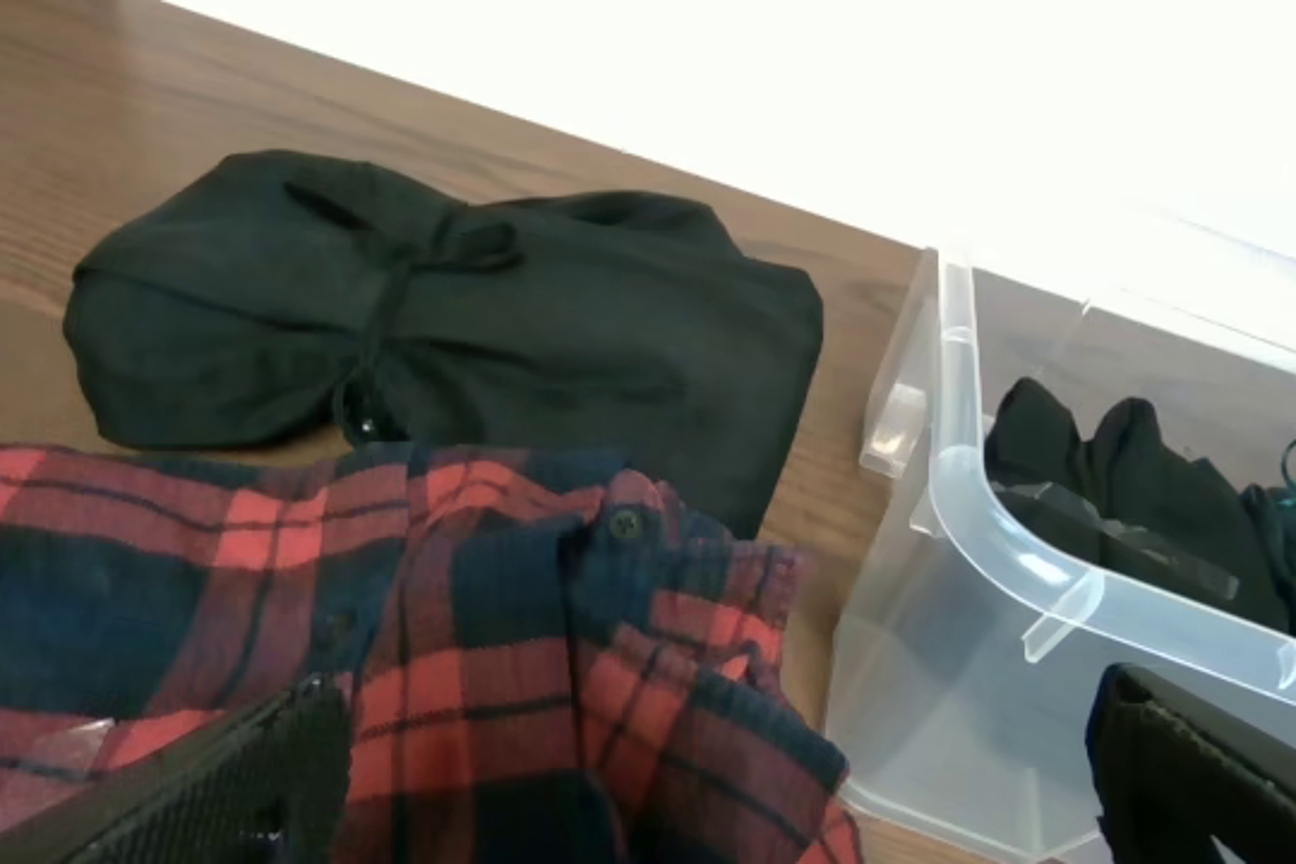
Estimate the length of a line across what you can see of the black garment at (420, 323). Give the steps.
True size ≈ 28.9 cm
Endpoints: (77, 273), (808, 381)
Apparent size = √((808 − 77)² + (381 − 273)²) = 739 px
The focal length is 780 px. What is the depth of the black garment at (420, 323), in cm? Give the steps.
Distance = focal length × true size / apparent size = 780 × 28.9 / 739 = 30.5 cm
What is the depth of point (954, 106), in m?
0.523
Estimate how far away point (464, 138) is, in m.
0.536
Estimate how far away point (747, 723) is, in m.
0.189
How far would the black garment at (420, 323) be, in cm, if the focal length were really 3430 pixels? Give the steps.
Distance = focal length × true size / apparent size = 3430 × 28.9 / 739 = 134.1 cm
